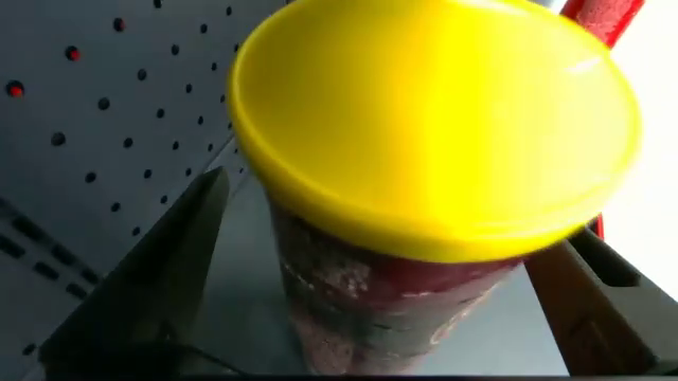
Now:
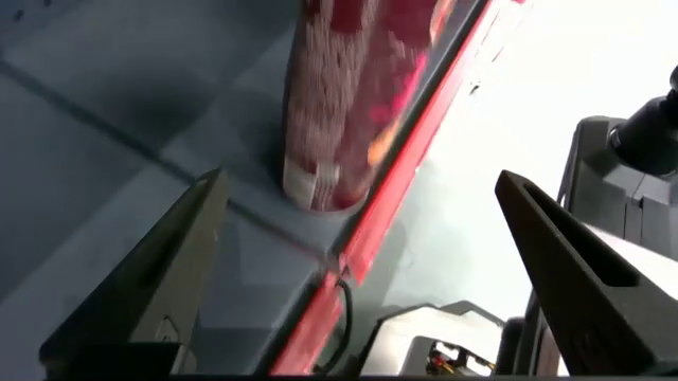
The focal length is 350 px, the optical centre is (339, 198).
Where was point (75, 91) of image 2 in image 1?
[237, 348]
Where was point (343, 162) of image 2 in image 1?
out of view
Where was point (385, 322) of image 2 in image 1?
out of view
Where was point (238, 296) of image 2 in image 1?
out of view
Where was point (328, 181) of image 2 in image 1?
out of view
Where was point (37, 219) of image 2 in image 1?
out of view
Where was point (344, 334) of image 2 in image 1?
out of view
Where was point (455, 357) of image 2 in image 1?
out of view
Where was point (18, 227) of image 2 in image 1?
out of view
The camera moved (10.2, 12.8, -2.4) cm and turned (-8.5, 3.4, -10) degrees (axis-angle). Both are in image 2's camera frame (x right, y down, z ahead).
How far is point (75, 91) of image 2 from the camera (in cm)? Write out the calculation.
Match in image 1: (237, 348)
Lens distortion: small
Corrected for the turn = (237, 348) rotated by (8.5, -3.4, 10) degrees = (200, 272)
Parallax in y = 272 - 91 = 181 px
Pixels from centre = 272 - 198 = 74 px
Depth = (focal length * move down - pixels from centre * move ahead) / parallax = (350 * 12.8 - 74 * (-2.4)) / 181 = (4480 - (-177.6)) / 181 = 4657.6 / 181 = 25.7 cm
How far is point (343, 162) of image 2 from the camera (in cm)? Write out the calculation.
Match in image 1: out of view, so can't triangulate
Depth by eye ~ 19.2 cm
